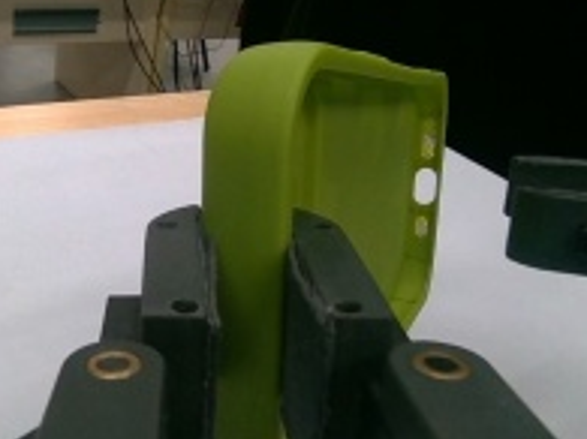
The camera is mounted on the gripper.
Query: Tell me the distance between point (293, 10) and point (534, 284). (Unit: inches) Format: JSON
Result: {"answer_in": 45.0}
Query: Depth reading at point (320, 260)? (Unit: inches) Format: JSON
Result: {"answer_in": 3.6}
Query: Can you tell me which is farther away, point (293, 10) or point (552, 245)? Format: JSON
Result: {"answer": "point (293, 10)"}
